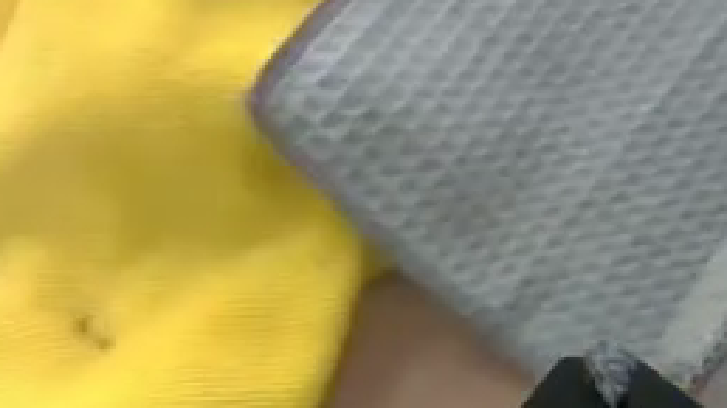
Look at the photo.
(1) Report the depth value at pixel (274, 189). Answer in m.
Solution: 0.259 m
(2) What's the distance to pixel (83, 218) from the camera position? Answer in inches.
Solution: 10.3 in
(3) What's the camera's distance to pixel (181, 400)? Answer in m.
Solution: 0.247 m
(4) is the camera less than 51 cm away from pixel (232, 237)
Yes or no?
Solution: yes
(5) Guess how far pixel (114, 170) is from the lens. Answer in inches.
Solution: 10.1 in
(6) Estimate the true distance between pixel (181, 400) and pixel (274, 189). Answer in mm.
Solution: 61 mm
